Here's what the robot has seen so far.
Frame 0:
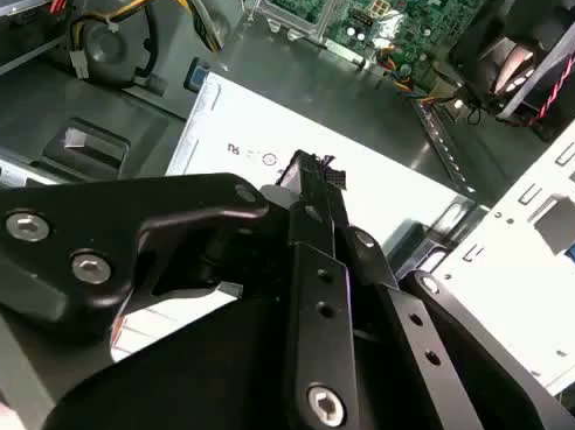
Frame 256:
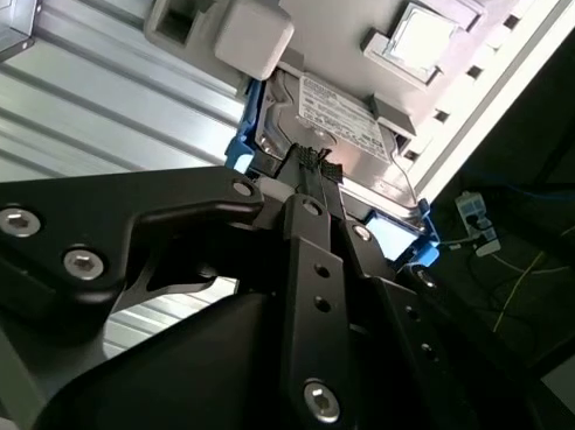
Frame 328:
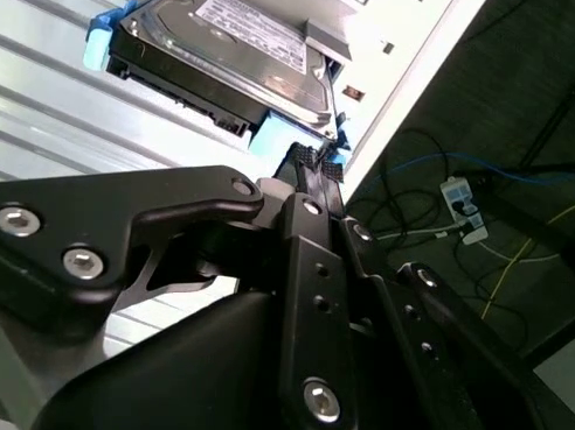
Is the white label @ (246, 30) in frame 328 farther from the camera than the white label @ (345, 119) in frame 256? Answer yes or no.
No.
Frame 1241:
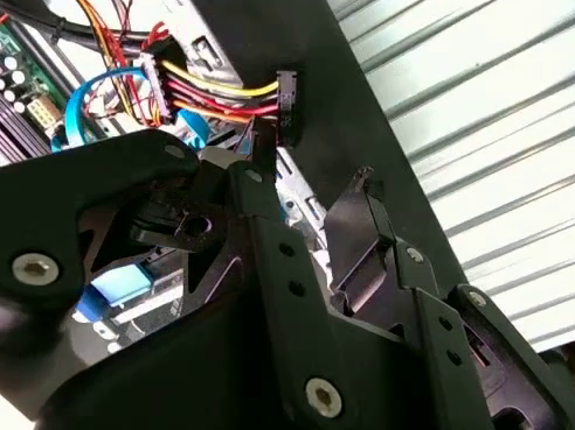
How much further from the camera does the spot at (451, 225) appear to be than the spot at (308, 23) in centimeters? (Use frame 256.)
105.1 centimeters.
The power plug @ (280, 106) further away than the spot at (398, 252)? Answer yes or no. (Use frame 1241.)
Yes.
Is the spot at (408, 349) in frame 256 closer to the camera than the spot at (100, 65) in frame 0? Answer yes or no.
Yes.
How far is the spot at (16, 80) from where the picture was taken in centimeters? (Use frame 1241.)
29.8 centimeters.
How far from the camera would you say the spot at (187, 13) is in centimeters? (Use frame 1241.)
14.4 centimeters.
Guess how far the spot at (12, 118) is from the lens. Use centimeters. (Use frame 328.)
36.1 centimeters.
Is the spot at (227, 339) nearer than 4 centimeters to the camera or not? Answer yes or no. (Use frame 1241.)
No.
